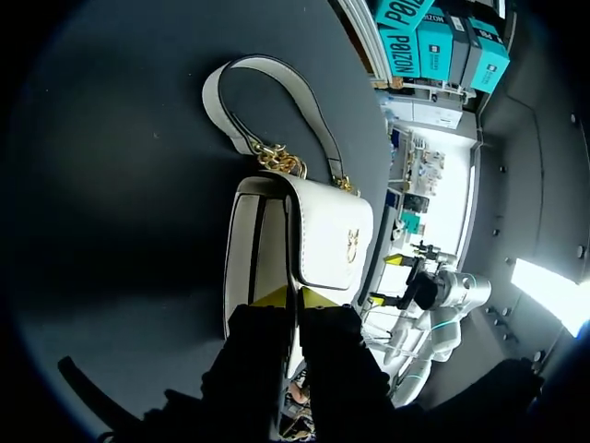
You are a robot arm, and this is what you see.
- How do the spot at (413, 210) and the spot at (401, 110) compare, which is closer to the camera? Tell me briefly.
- Should be the spot at (401, 110).
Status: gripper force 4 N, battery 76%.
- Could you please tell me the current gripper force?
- The gripper force is 4 N.
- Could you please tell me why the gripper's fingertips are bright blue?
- They're actually yellow, not blue.
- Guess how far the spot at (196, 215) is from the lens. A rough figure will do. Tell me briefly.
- Estimated at 10 centimetres.
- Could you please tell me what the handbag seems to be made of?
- It seems to be made of leather or a leather-like material.
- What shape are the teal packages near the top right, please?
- They are rectangular boxes.
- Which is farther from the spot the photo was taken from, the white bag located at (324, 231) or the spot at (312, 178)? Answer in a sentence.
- I think the spot at (312, 178).
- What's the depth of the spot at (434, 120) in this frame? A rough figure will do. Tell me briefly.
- 335 centimetres.
